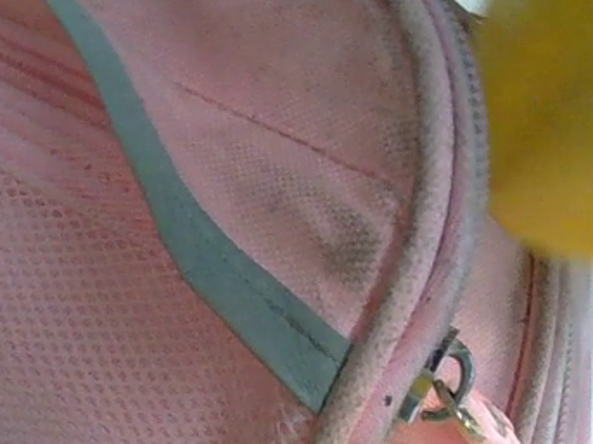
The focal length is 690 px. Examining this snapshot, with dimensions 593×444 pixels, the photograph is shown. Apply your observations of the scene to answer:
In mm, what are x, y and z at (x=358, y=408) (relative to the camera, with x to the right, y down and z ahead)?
(8, 23, 84)

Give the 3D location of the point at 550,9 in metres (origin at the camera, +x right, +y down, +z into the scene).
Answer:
(0.035, -0.029, 0.099)

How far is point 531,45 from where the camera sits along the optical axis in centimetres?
10.0

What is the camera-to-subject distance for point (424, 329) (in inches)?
3.62

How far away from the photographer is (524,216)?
97 mm

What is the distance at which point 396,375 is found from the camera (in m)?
0.088

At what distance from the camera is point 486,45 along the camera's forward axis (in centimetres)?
11.4

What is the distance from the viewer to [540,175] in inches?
3.55

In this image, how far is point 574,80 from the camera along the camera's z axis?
0.285 ft

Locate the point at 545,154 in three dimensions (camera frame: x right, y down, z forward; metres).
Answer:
(0.032, -0.008, 0.089)

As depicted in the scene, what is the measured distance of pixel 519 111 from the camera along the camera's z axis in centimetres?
9.7

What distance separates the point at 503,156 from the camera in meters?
0.099
